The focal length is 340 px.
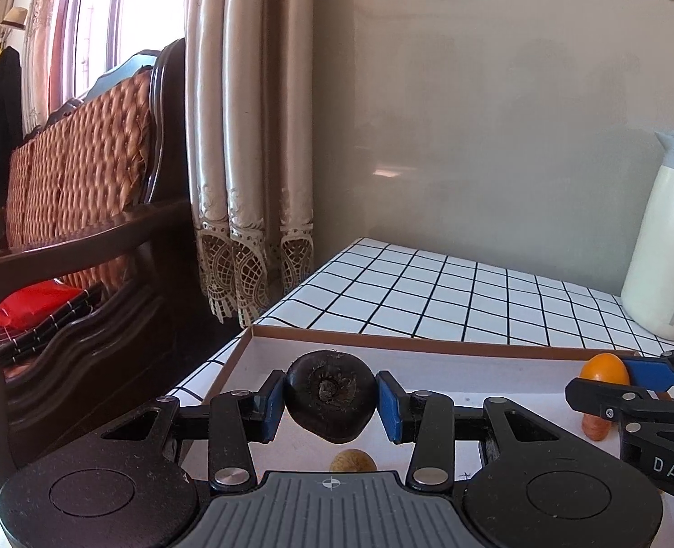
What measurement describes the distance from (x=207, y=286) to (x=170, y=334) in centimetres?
13.6

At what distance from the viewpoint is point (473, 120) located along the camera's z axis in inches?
17.26

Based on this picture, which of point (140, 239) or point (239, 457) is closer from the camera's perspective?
point (239, 457)

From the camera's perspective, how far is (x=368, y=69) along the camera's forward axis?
47.3cm

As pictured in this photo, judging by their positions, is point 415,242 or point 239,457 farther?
point 415,242

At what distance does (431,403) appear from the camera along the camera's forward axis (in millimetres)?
92

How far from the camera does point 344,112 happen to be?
51.7 cm

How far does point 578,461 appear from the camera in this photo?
2.08 inches

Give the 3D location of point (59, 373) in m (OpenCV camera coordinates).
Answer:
(-0.447, 0.152, 0.392)

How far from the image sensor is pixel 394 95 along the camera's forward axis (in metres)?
0.474

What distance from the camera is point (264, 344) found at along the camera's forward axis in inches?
9.32

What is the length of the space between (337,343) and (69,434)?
1.628 ft

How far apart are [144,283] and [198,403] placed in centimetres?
44.1

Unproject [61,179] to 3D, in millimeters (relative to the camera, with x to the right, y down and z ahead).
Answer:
(-799, -295, 719)

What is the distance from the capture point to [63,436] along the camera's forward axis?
35.9cm

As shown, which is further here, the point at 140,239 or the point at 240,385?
the point at 140,239

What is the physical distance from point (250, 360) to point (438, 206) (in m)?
0.395

